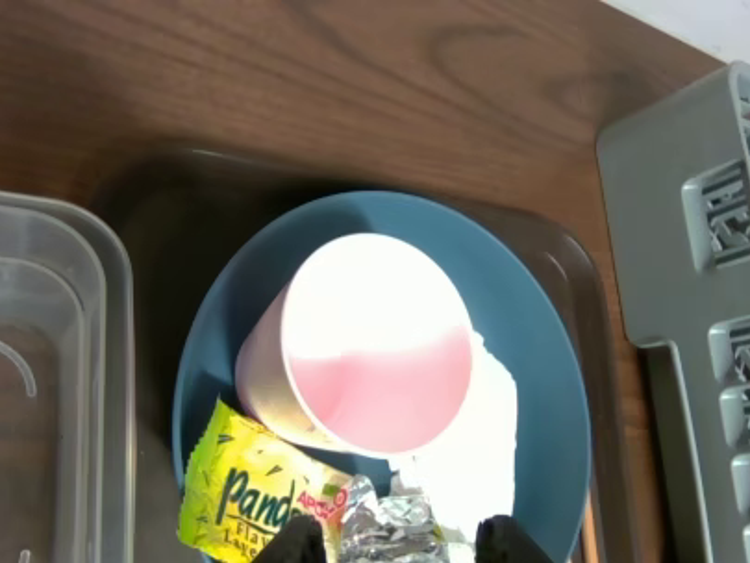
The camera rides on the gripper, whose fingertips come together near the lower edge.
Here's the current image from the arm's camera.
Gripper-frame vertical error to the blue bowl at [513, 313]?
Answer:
The up/down move of the end effector in its own frame that lines it up with the blue bowl at [513, 313] is 5.5 centimeters down.
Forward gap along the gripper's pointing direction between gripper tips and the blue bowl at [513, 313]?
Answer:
Roughly 21.3 centimeters.
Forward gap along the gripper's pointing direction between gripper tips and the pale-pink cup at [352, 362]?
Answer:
Roughly 10.2 centimeters.
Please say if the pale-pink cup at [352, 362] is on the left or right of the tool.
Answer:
Confirmed: left.
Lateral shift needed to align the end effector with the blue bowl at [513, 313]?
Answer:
5.7 centimeters to the right or so.
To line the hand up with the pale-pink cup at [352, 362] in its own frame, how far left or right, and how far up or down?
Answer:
Shift 1.6 centimeters to the left and 2.3 centimeters down.
